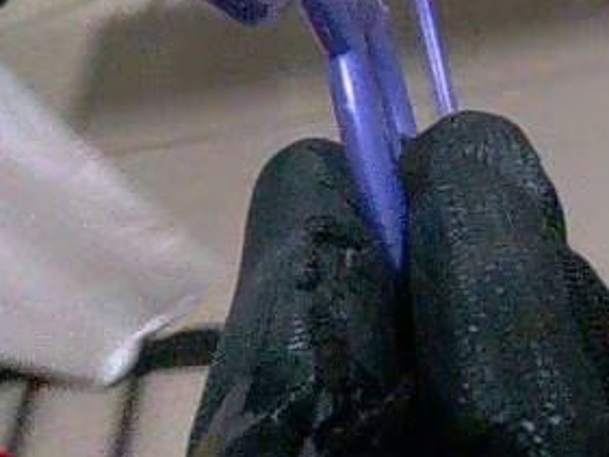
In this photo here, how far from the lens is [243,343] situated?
0.214ft

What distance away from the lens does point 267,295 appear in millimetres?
67

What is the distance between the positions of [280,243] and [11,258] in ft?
2.680

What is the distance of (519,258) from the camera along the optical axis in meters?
0.068

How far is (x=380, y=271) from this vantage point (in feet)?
0.237

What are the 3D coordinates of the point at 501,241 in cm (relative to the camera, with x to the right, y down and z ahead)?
(1.6, 0.1, 6.9)

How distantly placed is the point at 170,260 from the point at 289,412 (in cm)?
88.0

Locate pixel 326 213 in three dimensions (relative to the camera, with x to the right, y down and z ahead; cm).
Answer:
(0.2, -0.1, 7.5)

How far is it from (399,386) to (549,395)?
1.2 cm

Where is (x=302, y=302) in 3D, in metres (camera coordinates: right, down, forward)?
(0.000, 0.005, 0.065)

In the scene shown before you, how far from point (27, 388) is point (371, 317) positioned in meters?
0.971

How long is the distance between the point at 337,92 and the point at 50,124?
2.382 ft

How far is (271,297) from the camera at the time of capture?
0.067 meters

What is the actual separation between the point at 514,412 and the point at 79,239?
83.8 centimetres

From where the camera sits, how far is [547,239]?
7.0cm

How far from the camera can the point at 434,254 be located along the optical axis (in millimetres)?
71

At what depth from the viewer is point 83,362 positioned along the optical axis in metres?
0.924

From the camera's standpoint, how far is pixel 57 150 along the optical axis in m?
0.785
